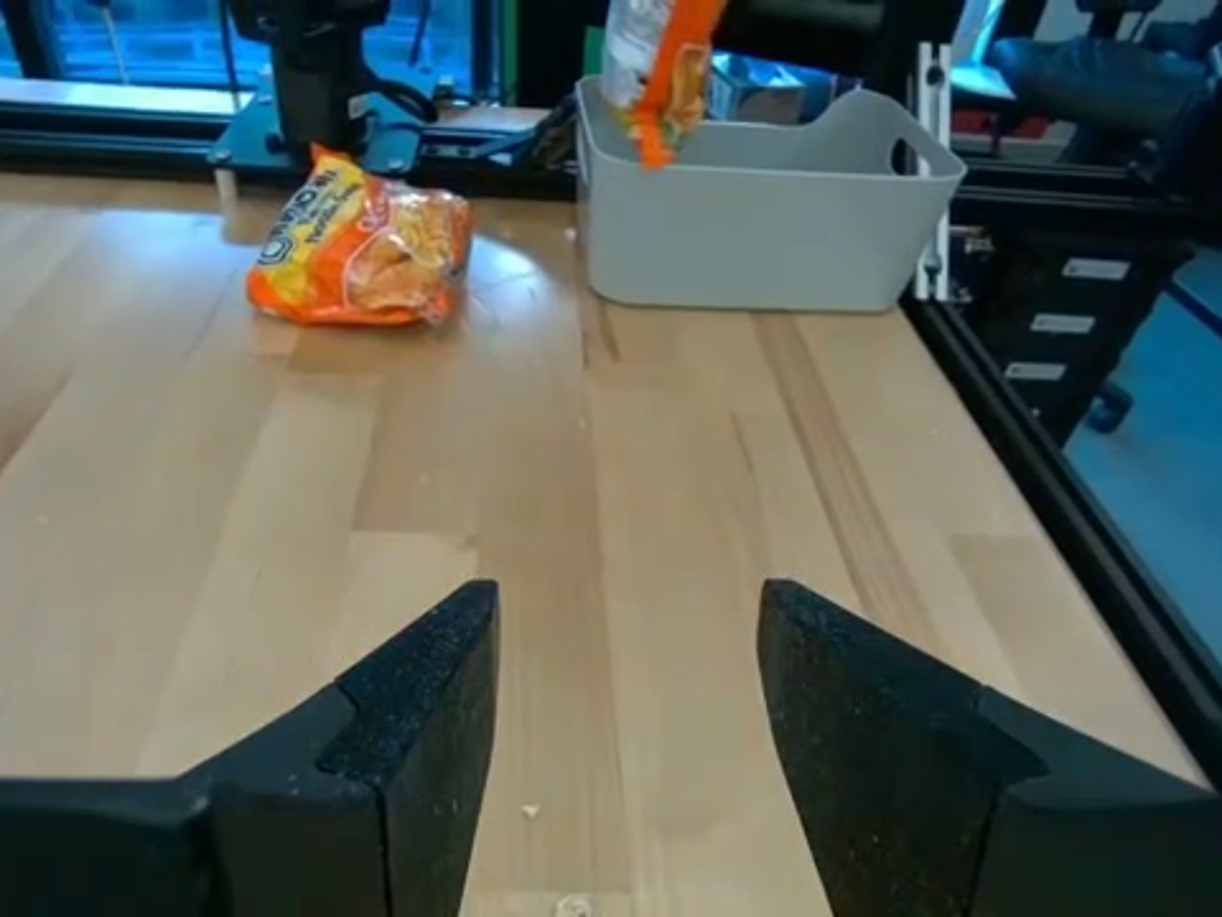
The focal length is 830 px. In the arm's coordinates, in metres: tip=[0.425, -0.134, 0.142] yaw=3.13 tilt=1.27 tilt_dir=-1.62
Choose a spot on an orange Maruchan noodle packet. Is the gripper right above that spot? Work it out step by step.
Orange Maruchan noodle packet: at (365, 255)
Going straight down, the gripper lands: below the image
Gap right in the image: about -0.093 m
Gap up in the image: about 0.306 m
Image right, in the arm's axes = (cos(yaw), sin(yaw)) = (cos(3.13), sin(3.13)) = (-1.000, 0.012)
Image up, in the arm's axes = (-sin(yaw), cos(yaw)) = (-0.012, -1.000)
Move = gap right * image right + gap up * image up = -0.093 * (-1.000, 0.012) + 0.306 * (-0.012, -1.000) = (0.089, -0.307) m
New position = tip + move = (0.425, -0.134) + (0.089, -0.307) = (0.514, -0.441) m
Length of the move = sqrt(0.089^2 + (-0.307)^2) = 0.320 m
Lined up (within 0.02 m)? 0.320 >= 0.02, so no
